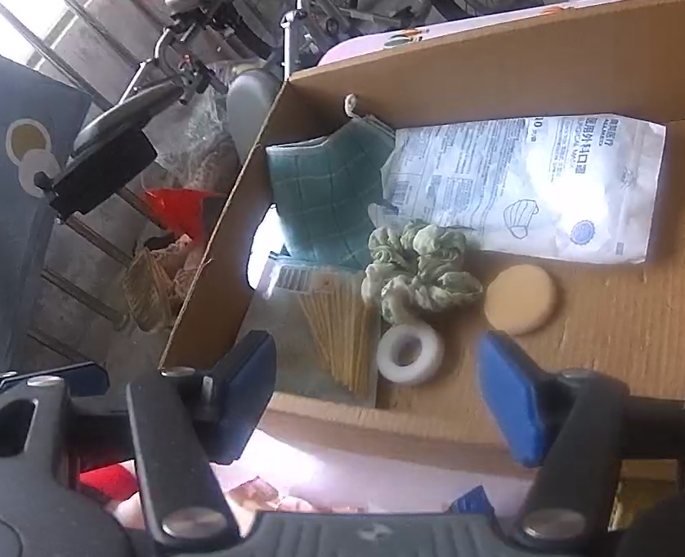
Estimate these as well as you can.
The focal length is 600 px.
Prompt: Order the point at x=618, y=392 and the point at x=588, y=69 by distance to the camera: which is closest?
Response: point at x=618, y=392

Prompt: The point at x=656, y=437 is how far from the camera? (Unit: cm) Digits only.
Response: 7.6

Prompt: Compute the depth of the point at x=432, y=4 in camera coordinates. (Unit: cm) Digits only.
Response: 115.6

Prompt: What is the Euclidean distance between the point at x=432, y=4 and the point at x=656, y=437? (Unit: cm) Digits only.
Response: 123.3

